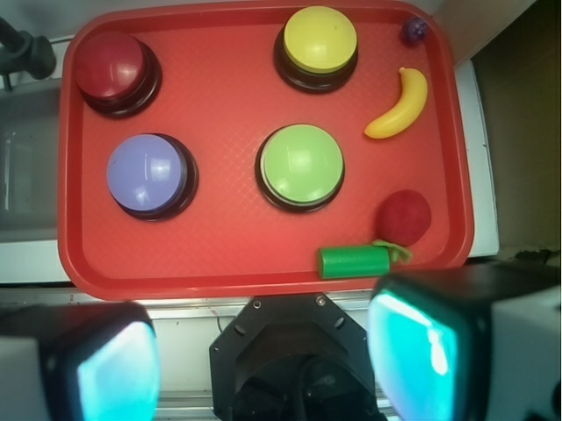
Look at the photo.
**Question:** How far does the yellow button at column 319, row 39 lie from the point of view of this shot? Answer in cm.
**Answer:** Close to 27.0 centimetres.

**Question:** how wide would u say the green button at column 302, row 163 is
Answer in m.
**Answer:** Around 0.074 metres across.

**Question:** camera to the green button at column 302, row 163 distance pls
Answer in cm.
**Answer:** Approximately 25.6 centimetres.

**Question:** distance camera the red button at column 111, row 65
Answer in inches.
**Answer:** 10.5 inches.

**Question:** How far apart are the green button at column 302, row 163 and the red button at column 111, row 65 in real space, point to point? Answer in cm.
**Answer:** I'd say 20.6 centimetres.

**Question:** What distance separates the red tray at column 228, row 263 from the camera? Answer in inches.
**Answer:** 11.3 inches.

